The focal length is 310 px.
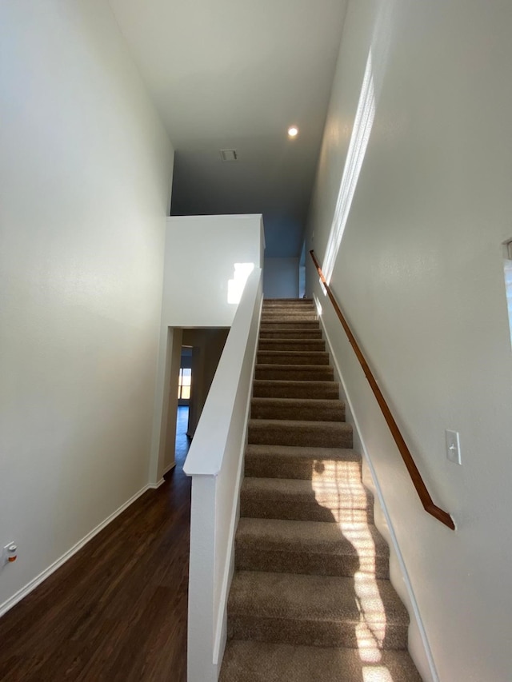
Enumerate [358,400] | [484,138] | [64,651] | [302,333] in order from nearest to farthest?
[484,138] → [64,651] → [358,400] → [302,333]

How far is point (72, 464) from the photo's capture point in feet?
7.75

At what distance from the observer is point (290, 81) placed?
3.72 meters

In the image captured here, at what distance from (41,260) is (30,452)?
125cm

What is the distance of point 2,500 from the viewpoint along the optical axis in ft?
5.84

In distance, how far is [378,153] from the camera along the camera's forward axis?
200cm

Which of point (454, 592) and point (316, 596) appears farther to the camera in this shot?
point (316, 596)

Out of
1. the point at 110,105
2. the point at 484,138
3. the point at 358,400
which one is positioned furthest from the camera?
the point at 110,105

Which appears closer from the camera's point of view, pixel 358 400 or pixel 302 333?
pixel 358 400

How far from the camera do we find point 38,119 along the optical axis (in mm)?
2004

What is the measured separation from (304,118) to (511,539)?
5002 millimetres

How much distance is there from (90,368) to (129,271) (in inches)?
46.4

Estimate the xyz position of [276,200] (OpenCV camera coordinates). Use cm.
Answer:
(43, -299, 652)

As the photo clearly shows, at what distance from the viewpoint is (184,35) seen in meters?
3.16

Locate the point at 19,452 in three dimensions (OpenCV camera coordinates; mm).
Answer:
(-1453, 689, 1891)

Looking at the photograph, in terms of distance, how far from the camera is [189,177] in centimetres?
550

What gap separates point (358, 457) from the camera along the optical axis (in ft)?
7.27

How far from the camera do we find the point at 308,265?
6.59m

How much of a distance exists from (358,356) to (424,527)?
1087 mm

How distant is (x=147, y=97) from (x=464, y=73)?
3.91m

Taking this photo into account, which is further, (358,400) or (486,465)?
(358,400)

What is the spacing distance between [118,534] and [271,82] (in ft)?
16.7

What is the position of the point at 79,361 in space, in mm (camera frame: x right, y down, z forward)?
(-1402, 165, 2443)
